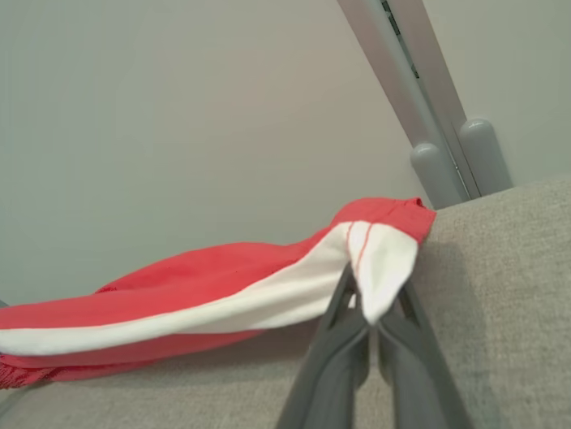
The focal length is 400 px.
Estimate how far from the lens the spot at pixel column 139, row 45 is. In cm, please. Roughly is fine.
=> Roughly 48 centimeters from the viewpoint.
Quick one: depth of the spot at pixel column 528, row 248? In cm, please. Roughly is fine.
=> The camera is 14 centimeters from the spot at pixel column 528, row 248.
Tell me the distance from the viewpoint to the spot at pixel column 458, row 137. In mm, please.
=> Roughly 457 millimeters from the viewpoint.
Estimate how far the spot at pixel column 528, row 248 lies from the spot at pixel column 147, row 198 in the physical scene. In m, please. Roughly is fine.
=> Just about 0.59 meters.
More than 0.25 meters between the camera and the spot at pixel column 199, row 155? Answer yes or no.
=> yes
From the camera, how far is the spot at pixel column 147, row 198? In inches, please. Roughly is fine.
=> About 26 inches.
